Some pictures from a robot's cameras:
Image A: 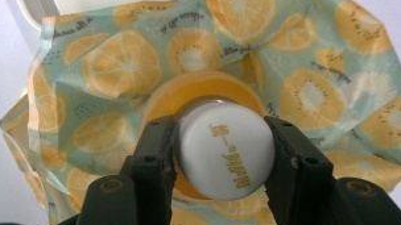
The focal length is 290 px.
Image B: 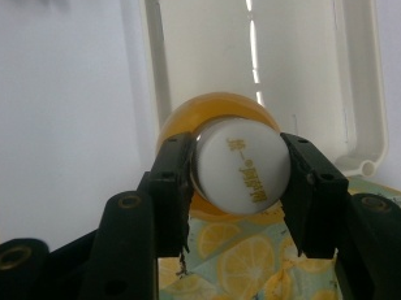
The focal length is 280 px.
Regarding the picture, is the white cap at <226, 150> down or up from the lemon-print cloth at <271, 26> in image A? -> Down
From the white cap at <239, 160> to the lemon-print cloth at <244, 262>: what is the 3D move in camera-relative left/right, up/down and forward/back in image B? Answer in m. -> Right by 0.014 metres, down by 0.074 metres and forward by 0.098 metres
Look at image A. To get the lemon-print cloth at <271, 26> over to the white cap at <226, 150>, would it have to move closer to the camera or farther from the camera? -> Closer
